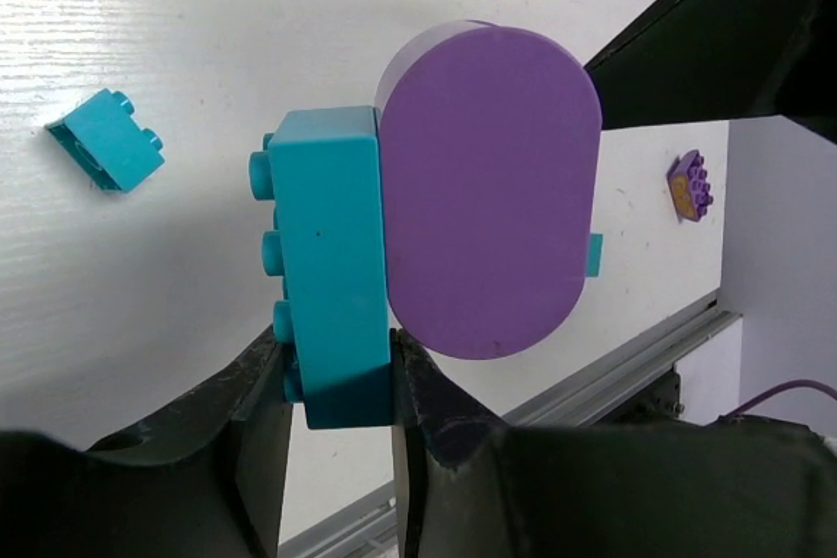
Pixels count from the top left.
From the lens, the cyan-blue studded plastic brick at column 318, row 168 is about 4 inches away.
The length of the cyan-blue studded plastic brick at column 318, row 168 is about 3 inches.
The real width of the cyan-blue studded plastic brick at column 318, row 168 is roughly 1 inch.
